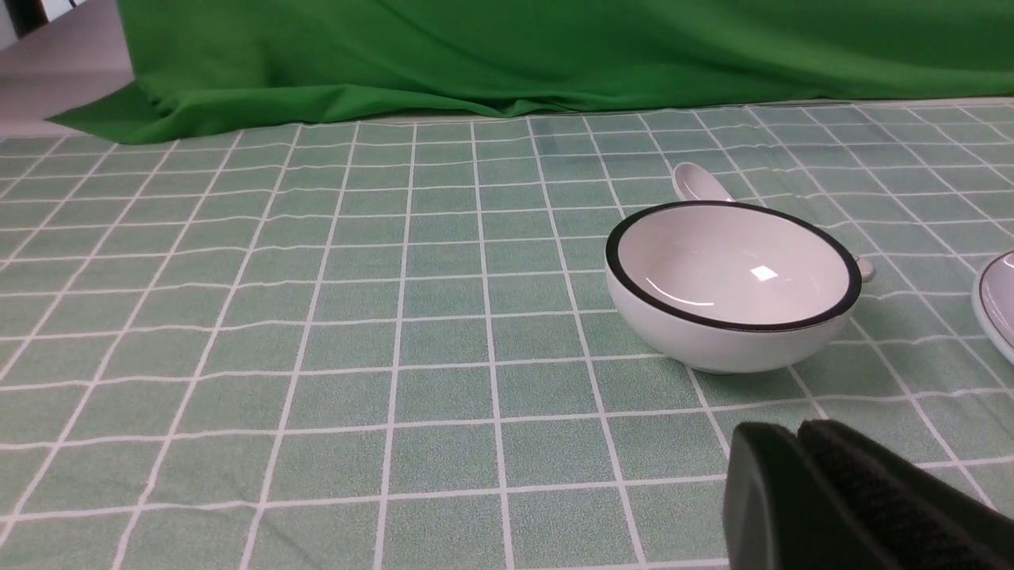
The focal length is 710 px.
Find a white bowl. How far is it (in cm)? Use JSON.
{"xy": [732, 277], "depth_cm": 36.4}
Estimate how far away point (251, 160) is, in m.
0.55
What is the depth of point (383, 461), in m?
0.30
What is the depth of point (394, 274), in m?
0.42
